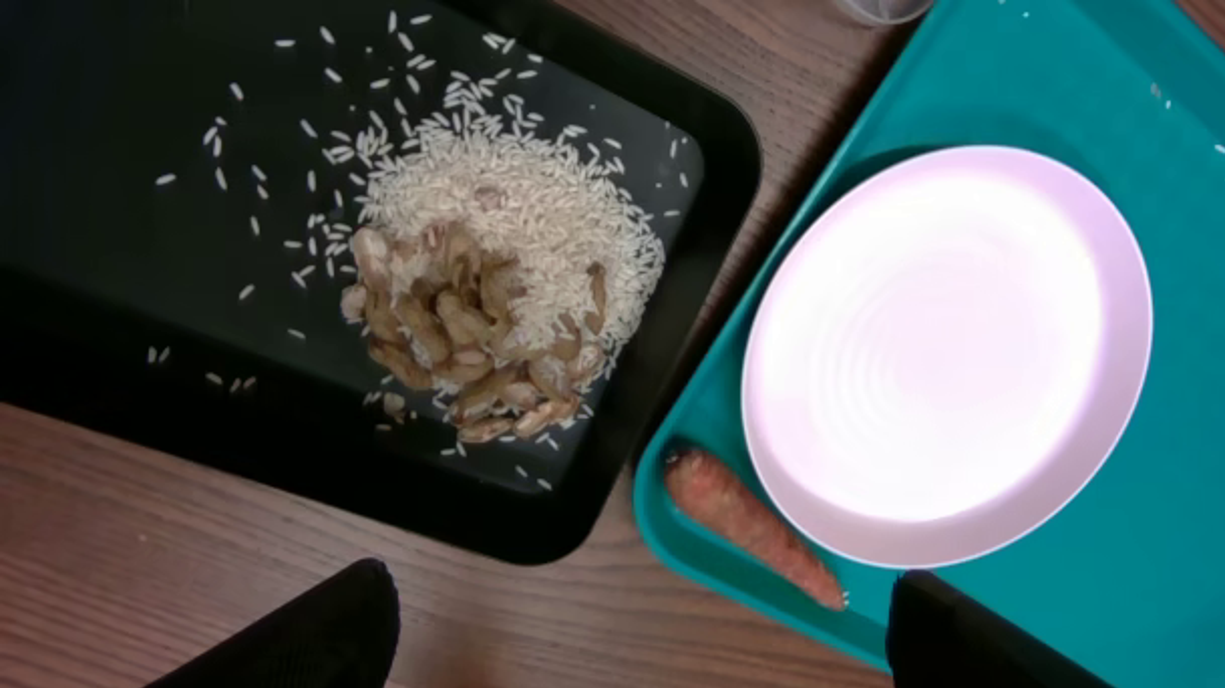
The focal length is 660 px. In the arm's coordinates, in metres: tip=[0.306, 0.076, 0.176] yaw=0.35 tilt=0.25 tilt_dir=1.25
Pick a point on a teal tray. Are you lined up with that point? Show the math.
Teal tray: pixel (1093, 81)
Going straight down, the gripper lands at: (576, 340)
Offset right in the picture ≈ 0.216 m
Offset up in the picture ≈ 0.103 m
Picture right, in the arm's axes = (cos(yaw), sin(yaw)) = (cos(0.35), sin(0.35)) = (0.939, 0.343)
Picture up, in the arm's axes = (-sin(yaw), cos(yaw)) = (-0.343, 0.939)
Move = offset right * picture right + offset up * picture up = 0.216 * (0.939, 0.343) + 0.103 * (-0.343, 0.939) = (0.167, 0.171) m
Target = tip + move = (0.306, 0.076) + (0.167, 0.171) = (0.473, 0.247) m
Distance to move = sqrt(0.167^2 + 0.171^2) = 0.239 m
Lined up (within 0.02 m)? 0.239 >= 0.02, so no
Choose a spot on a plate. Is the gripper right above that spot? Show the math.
Plate: pixel (946, 369)
Going straight down, the gripper lands at: (576, 340)
Offset right in the picture ≈ 0.163 m
Offset up in the picture ≈ -0.018 m
Picture right, in the arm's axes = (cos(yaw), sin(yaw)) = (cos(0.35), sin(0.35)) = (0.939, 0.343)
Picture up, in the arm's axes = (-sin(yaw), cos(yaw)) = (-0.343, 0.939)
Move = offset right * picture right + offset up * picture up = 0.163 * (0.939, 0.343) + (-0.018) * (-0.343, 0.939) = (0.159, 0.039) m
Target = tip + move = (0.306, 0.076) + (0.159, 0.039) = (0.465, 0.115) m
Distance to move = sqrt(0.159^2 + 0.039^2) = 0.164 m
Lined up (within 0.02 m)? 0.164 >= 0.02, so no
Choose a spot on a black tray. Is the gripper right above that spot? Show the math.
Black tray: pixel (131, 258)
Going straight down, the gripper lands at: (576, 340)
Offset right in the picture ≈ -0.160 m
Offset up in the picture ≈ 0.031 m
Picture right, in the arm's axes = (cos(yaw), sin(yaw)) = (cos(0.35), sin(0.35)) = (0.939, 0.343)
Picture up, in the arm's axes = (-sin(yaw), cos(yaw)) = (-0.343, 0.939)
Move = offset right * picture right + offset up * picture up = -0.160 * (0.939, 0.343) + 0.031 * (-0.343, 0.939) = (-0.161, -0.026) m
Target = tip + move = (0.306, 0.076) + (-0.161, -0.026) = (0.145, 0.050) m
Distance to move = sqrt((-0.161)^2 + (-0.026)^2) = 0.163 m
Lined up (within 0.02 m)? 0.163 >= 0.02, so no
